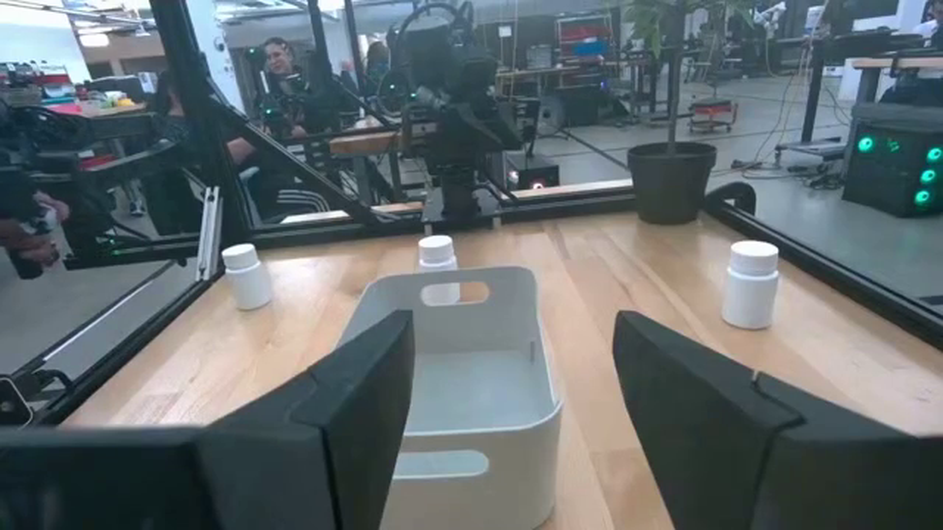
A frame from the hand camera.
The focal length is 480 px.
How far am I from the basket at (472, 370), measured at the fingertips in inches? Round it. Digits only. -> 12
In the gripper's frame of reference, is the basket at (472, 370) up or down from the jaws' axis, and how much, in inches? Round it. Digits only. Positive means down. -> 7
